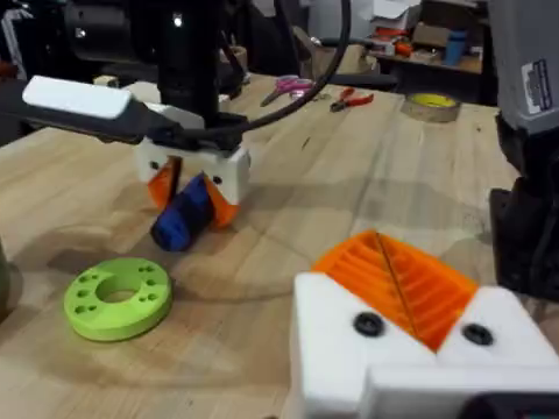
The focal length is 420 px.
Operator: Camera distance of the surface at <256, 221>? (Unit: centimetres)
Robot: That's 49.9 centimetres.
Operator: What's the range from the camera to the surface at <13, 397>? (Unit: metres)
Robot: It's 0.300 metres away.
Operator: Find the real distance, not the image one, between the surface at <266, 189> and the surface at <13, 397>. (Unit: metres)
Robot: That's roughly 0.354 metres.
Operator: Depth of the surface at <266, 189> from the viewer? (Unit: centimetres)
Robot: Its depth is about 56.3 centimetres.
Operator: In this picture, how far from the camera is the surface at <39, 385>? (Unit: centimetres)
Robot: The depth is 30.8 centimetres.
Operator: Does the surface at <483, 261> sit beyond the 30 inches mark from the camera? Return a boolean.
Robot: False
